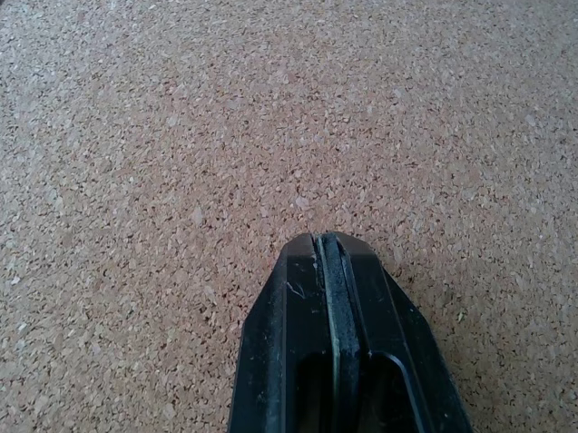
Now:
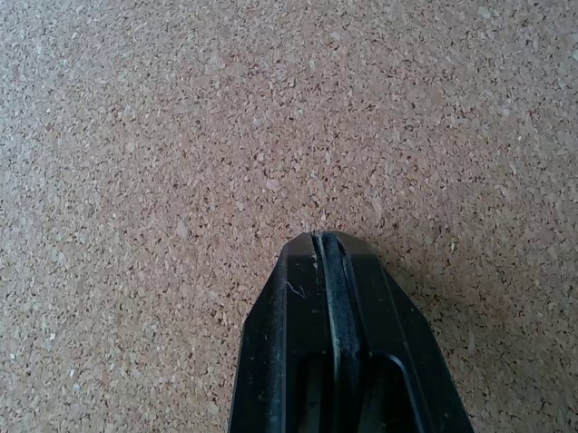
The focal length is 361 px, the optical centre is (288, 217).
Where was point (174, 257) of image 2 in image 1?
[180, 240]
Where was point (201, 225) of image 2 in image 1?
[219, 218]
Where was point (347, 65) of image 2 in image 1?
[401, 122]
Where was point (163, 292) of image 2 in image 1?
[156, 272]
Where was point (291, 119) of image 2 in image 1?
[337, 150]
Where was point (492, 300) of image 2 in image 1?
[486, 380]
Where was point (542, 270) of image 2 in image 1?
[538, 365]
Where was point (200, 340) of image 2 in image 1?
[179, 333]
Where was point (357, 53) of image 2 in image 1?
[412, 114]
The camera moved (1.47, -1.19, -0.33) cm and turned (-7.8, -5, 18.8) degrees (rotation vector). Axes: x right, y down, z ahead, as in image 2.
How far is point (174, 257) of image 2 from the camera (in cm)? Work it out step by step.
In image 1: (180, 240)
Lens distortion: small
With the camera's turn undone = (180, 240) rotated by (7.8, 5, -18.8) degrees = (218, 219)
Parallax in x = 218 - 174 = 44 px
Pixels from centre = 218 - 288 = -70 px
Depth = (focal length * move right - pixels from centre * move ahead) / parallax = (361 * 1.47 - (-70) * (-0.33)) / 44 = (530.67 - 23.1) / 44 = 507.57 / 44 = 11.5 cm
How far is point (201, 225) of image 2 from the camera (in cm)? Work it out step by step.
In image 1: (219, 218)
Lens distortion: small
With the camera's turn undone = (219, 218) rotated by (7.8, 5, -18.8) degrees = (246, 187)
Parallax in x = 246 - 201 = 45 px
Pixels from centre = 246 - 288 = -42 px
Depth = (focal length * move right - pixels from centre * move ahead) / parallax = (361 * 1.47 - (-42) * (-0.33)) / 45 = (530.67 - 13.86) / 45 = 516.81 / 45 = 11.5 cm
